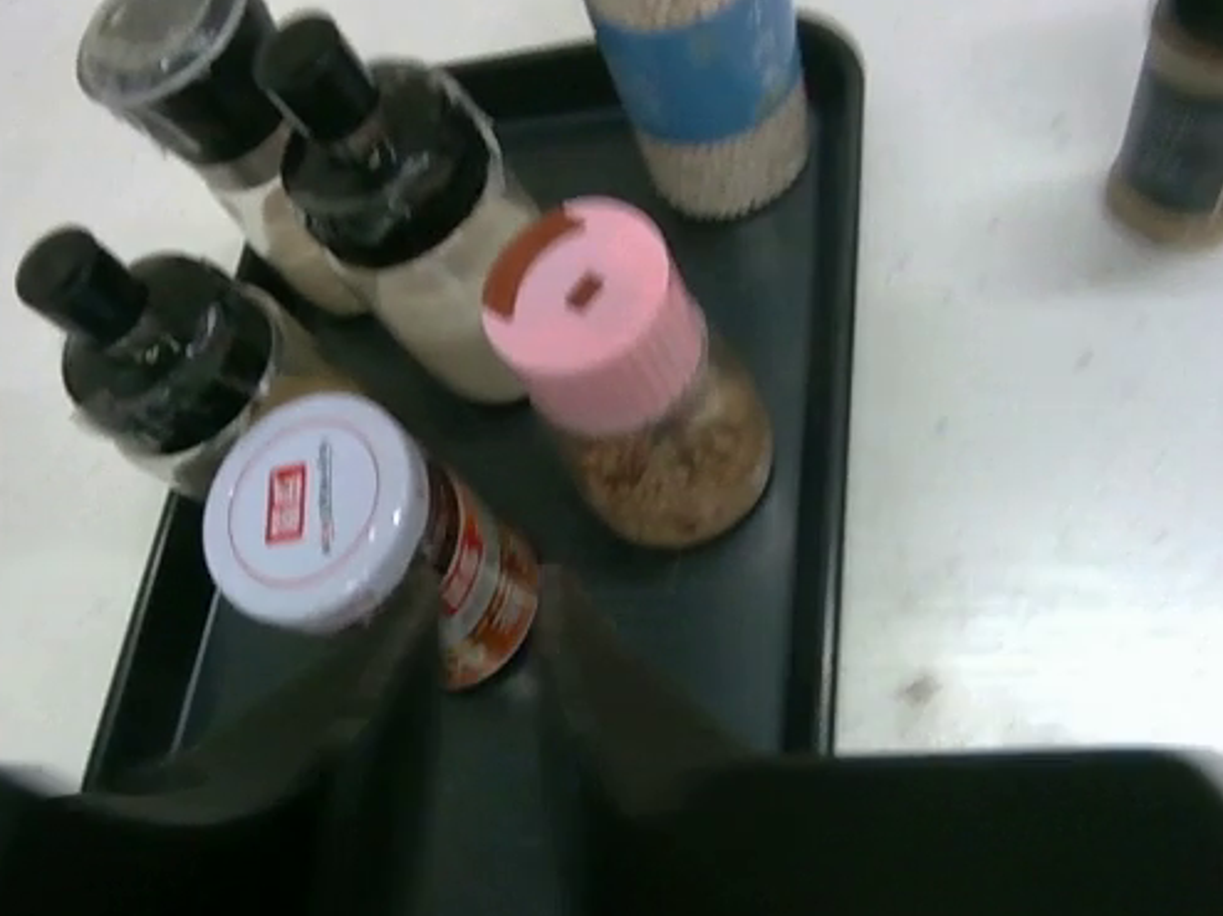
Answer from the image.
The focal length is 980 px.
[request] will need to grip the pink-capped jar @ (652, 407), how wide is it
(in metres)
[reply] 0.045 m.
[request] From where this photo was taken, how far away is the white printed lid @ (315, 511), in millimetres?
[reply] 244 mm.
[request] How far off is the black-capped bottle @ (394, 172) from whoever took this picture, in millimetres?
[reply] 258 mm.
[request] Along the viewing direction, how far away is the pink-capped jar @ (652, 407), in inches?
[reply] 9.3 in.
